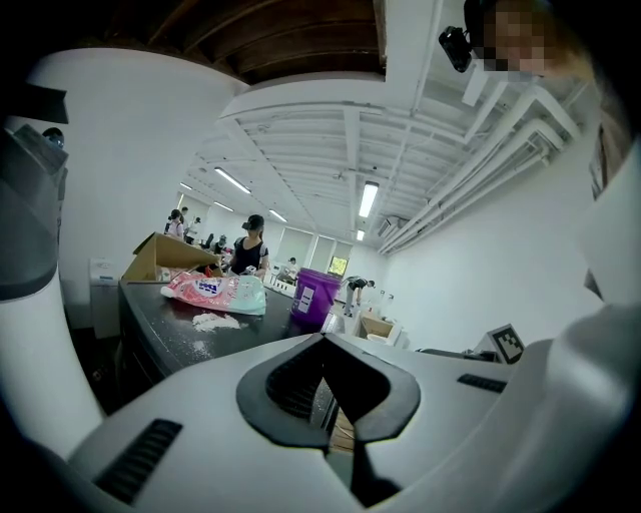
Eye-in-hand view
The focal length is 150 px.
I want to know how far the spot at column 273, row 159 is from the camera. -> 242.1 cm
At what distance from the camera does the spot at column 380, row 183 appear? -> 208.6 cm
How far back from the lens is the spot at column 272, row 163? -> 256.3 cm
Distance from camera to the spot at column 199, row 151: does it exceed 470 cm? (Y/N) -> N
